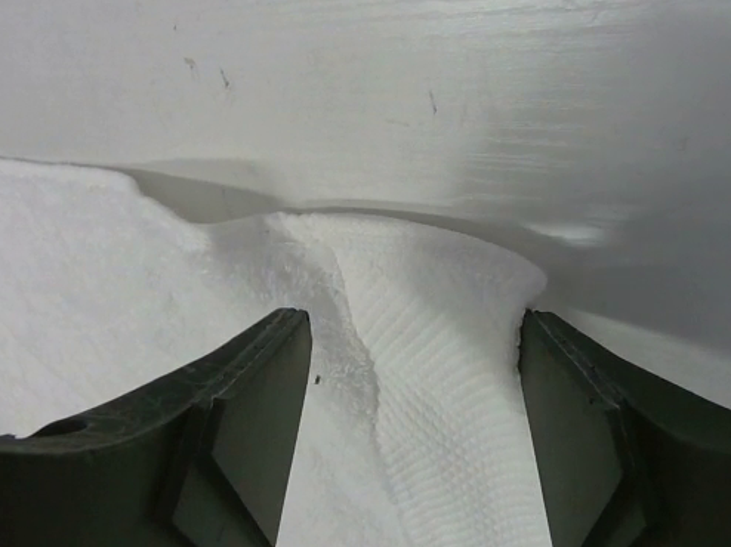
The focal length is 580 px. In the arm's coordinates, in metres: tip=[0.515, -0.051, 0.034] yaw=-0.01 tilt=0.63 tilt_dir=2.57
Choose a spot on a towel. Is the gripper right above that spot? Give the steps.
Towel: at (86, 293)
Spot straight below the gripper: (446, 270)
Offset right in the image ≈ -0.229 m
Offset up in the image ≈ -0.102 m
Image right, in the arm's axes = (cos(yaw), sin(yaw)) = (cos(-0.01), sin(-0.01)) = (1.000, -0.010)
Image up, in the arm's axes = (-sin(yaw), cos(yaw)) = (0.010, 1.000)
Move = offset right · image right + offset up · image up = -0.229 · (1.000, -0.010) + (-0.102) · (0.010, 1.000) = (-0.230, -0.100) m
Target = tip + move = (0.515, -0.051) + (-0.230, -0.100) = (0.285, -0.151) m
Length of the move = √((-0.230)² + (-0.100)²) = 0.251 m
Lined up (within 0.02 m)? 0.251 ≥ 0.02, so no
